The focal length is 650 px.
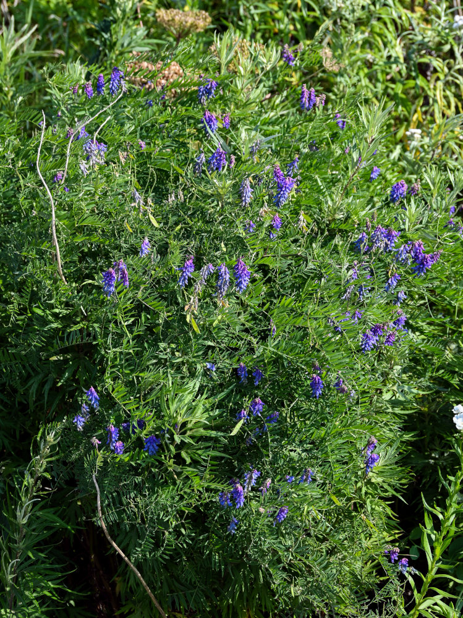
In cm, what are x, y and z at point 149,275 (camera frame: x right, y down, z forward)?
(-29, -12, 232)

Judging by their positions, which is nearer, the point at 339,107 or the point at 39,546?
the point at 39,546

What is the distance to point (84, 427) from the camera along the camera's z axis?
2.30m

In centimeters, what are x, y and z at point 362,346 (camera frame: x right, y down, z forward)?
(48, 14, 239)

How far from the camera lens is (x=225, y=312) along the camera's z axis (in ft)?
7.27

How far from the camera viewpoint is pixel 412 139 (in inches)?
162

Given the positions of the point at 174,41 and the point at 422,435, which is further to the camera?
the point at 174,41

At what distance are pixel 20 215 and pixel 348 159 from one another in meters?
1.37

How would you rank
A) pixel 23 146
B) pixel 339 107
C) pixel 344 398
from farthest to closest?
pixel 339 107, pixel 23 146, pixel 344 398

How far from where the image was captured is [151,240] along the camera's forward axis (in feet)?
7.99

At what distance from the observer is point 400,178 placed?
366 centimetres

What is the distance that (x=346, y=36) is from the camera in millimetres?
4414

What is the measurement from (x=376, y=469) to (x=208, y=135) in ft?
5.13

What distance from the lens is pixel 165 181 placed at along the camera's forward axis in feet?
9.34

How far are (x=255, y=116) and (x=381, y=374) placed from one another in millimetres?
1374

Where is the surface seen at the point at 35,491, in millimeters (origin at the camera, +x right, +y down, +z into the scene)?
(-669, 622, 2236)

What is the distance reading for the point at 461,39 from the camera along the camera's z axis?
491cm

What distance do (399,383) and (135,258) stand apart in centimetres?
120

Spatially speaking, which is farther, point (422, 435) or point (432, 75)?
point (432, 75)

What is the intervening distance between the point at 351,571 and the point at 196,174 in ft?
5.35

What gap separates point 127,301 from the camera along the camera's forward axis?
2.20 m

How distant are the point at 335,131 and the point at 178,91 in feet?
2.77

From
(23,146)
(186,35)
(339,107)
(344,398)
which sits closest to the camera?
(344,398)
